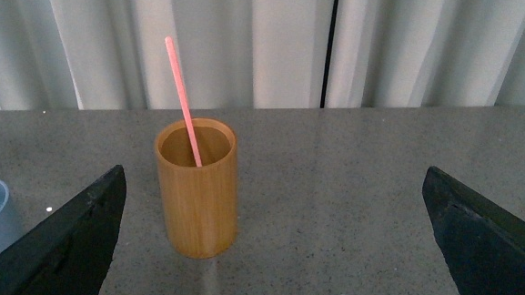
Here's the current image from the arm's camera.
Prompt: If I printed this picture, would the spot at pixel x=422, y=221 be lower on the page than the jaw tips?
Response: Yes

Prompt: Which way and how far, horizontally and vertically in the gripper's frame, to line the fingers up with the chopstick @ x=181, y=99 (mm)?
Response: Left by 68 millimetres; down by 125 millimetres

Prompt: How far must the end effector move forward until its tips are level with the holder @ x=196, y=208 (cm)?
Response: Approximately 17.0 centimetres

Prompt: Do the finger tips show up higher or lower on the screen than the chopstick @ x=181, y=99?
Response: Lower

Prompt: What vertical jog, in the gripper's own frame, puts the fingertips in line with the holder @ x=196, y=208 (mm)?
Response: Down by 199 millimetres

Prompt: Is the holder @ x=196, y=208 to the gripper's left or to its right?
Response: Left

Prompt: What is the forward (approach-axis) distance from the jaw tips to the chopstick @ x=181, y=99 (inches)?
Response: Approximately 9.8 inches

